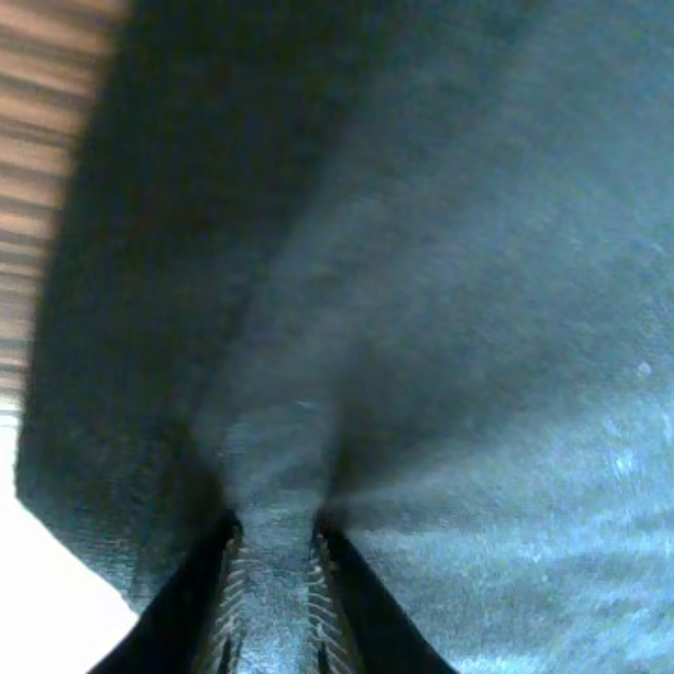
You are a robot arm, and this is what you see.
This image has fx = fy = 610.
[INFO] the dark fabric located at (465, 249) from fingertips, gripper axes: 2.2 cm right, 5.1 cm up, 0.5 cm back
